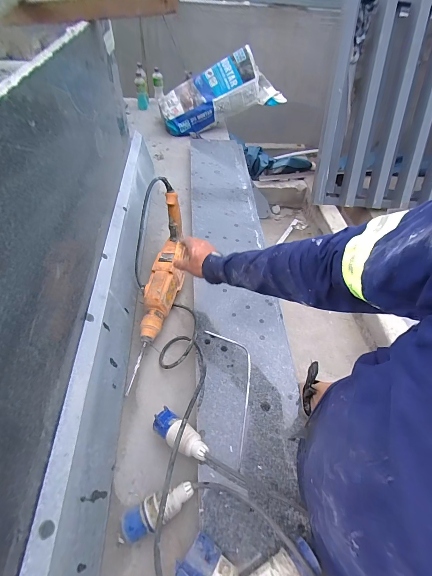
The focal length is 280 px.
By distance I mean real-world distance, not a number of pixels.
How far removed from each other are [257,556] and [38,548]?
31.0 cm

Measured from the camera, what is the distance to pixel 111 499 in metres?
0.48

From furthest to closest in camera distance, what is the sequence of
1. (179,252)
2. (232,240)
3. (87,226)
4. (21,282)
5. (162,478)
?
(232,240), (179,252), (87,226), (162,478), (21,282)

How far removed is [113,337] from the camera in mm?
592

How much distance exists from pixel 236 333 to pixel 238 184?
64.4 cm

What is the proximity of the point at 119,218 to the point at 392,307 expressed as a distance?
665 mm

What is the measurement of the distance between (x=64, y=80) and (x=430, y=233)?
57.0 centimetres

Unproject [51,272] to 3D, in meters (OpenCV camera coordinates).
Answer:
(-0.244, -0.023, 0.411)

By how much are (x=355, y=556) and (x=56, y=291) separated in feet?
1.59

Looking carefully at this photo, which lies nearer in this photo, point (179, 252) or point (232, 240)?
point (179, 252)

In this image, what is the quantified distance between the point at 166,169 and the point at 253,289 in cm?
89.6

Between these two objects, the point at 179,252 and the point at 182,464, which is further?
the point at 179,252

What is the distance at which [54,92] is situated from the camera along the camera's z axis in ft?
1.41

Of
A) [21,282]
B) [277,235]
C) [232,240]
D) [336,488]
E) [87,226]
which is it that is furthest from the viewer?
[277,235]

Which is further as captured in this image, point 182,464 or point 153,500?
point 182,464

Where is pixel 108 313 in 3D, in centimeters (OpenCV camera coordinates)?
(-22.8, 5.3, 58.5)

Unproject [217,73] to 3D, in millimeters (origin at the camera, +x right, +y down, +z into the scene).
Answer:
(5, -1001, 1295)

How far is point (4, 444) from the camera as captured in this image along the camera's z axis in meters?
0.30

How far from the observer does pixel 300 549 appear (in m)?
0.40

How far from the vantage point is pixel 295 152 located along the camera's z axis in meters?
2.32

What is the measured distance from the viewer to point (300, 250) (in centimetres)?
41.3

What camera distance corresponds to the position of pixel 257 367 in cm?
61.5

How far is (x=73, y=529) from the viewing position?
0.38 m
